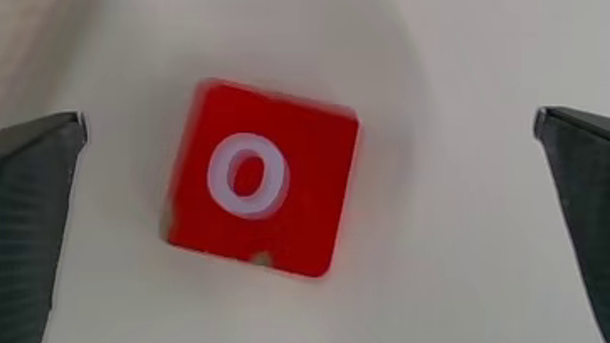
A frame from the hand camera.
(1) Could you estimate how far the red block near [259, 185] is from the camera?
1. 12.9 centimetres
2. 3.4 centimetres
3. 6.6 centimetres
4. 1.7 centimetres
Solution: 1. 12.9 centimetres
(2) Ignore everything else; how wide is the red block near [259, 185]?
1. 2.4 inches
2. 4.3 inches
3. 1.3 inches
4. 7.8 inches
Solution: 3. 1.3 inches
